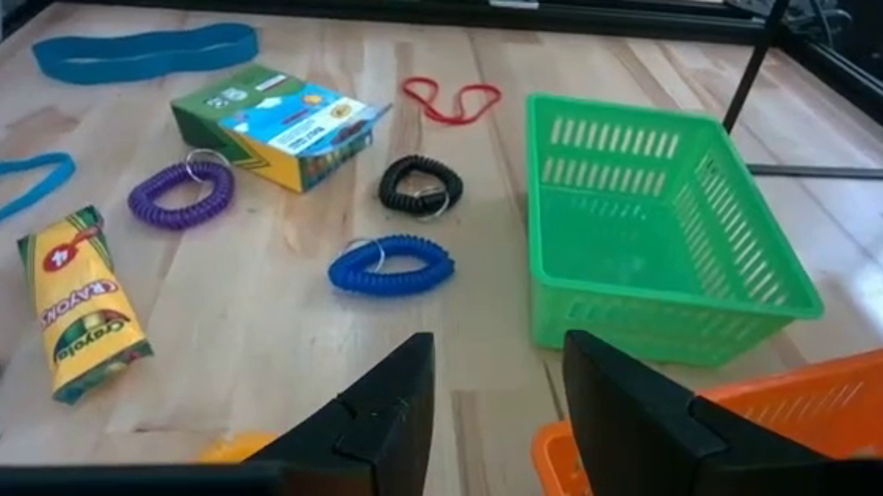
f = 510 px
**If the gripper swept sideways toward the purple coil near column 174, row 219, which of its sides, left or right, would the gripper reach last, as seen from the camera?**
left

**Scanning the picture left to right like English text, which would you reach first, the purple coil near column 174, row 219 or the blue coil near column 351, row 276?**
the purple coil

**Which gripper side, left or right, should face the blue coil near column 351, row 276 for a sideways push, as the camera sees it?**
left

